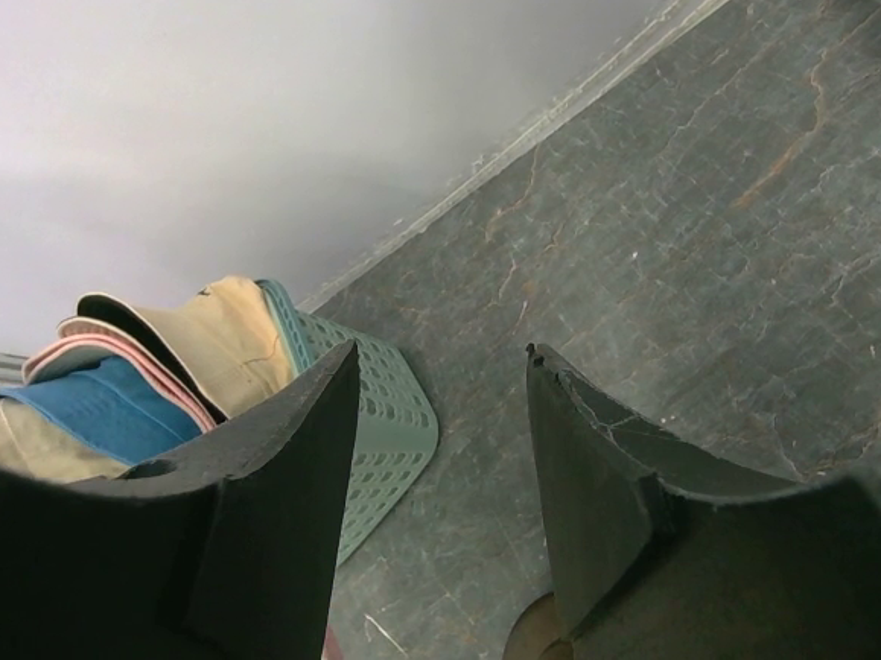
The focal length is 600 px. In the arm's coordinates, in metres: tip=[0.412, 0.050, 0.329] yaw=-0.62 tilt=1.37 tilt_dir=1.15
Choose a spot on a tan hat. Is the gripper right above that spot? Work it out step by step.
Tan hat: pixel (216, 341)
Spot straight below the gripper: (803, 470)
Gap right in the picture ~ -0.327 m
Gap up in the picture ~ 0.104 m
Picture right, in the arm's axes = (cos(yaw), sin(yaw)) = (cos(-0.62), sin(-0.62)) = (0.814, -0.581)
Picture up, in the arm's axes = (-sin(yaw), cos(yaw)) = (0.581, 0.814)
Move = gap right * picture right + gap up * picture up = -0.327 * (0.814, -0.581) + 0.104 * (0.581, 0.814) = (-0.206, 0.275) m
Goal = tip + move = (0.412, 0.050) + (-0.206, 0.275) = (0.206, 0.325) m
Length of the move = sqrt((-0.206)**2 + 0.275**2) = 0.344 m
Lined up (within 0.02 m)? 0.344 >= 0.02, so no
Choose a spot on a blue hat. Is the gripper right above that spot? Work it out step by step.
Blue hat: pixel (105, 405)
Spot straight below the gripper: (803, 470)
Gap right in the picture ~ -0.355 m
Gap up in the picture ~ 0.049 m
Picture right, in the arm's axes = (cos(yaw), sin(yaw)) = (cos(-0.62), sin(-0.62)) = (0.814, -0.581)
Picture up, in the arm's axes = (-sin(yaw), cos(yaw)) = (0.581, 0.814)
Move = gap right * picture right + gap up * picture up = -0.355 * (0.814, -0.581) + 0.049 * (0.581, 0.814) = (-0.261, 0.246) m
Goal = tip + move = (0.412, 0.050) + (-0.261, 0.246) = (0.151, 0.296) m
Length of the move = sqrt((-0.261)**2 + 0.246**2) = 0.359 m
Lined up (within 0.02 m)? 0.359 >= 0.02, so no
